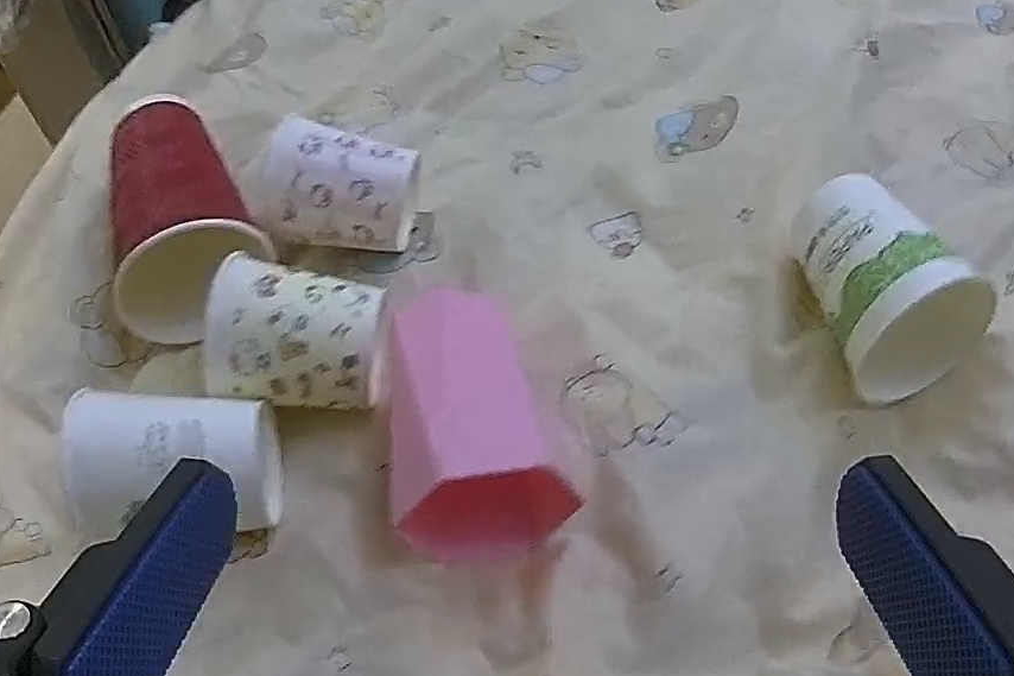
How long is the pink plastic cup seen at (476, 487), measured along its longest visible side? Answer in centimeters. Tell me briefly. close to 11.0 cm
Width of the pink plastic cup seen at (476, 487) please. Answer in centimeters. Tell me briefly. roughly 5.5 cm
